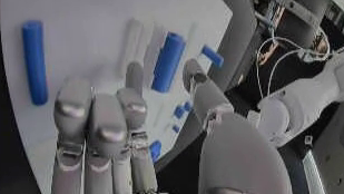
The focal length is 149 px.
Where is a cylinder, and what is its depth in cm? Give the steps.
Location: (166, 61)
Edges: (157, 59), (178, 66)
Apparent size = √((178 − 157)² + (66 − 59)²) = 22 px
Actual size ≈ 2.7 cm
Depth = focal length × actual size / apparent size = 149 × 2.7 / 22 = 18.3 cm
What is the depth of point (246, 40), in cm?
54.1
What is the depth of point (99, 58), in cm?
13.7
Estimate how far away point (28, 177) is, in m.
0.139
